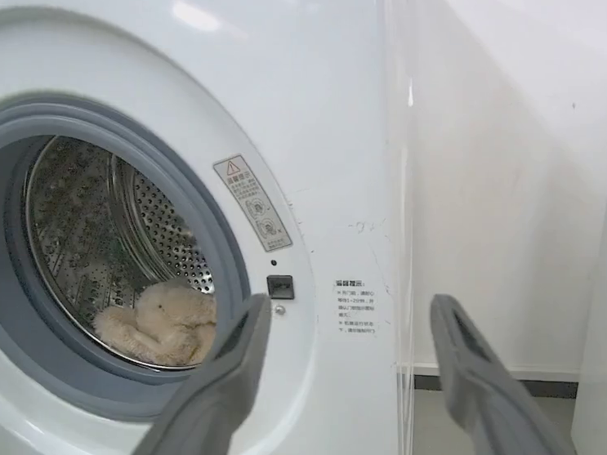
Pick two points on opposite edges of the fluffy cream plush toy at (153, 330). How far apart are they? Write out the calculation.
Physical span ~ 11.6 cm
Edges: (147, 361), (163, 282)
Apparent span = sqrt((163 - 147)**2 + (361 - 282)**2) = 81 px
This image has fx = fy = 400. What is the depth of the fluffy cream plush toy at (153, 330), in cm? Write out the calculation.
Distance = focal length * physical span / apparent span = 400 * 11.6 / 81 = 57.3 cm
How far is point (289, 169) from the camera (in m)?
0.29
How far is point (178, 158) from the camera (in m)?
0.33
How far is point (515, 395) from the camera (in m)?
0.08
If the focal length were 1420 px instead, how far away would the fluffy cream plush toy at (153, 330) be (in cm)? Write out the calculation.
Distance = focal length * physical span / apparent span = 1420 * 11.6 / 81 = 203.4 cm
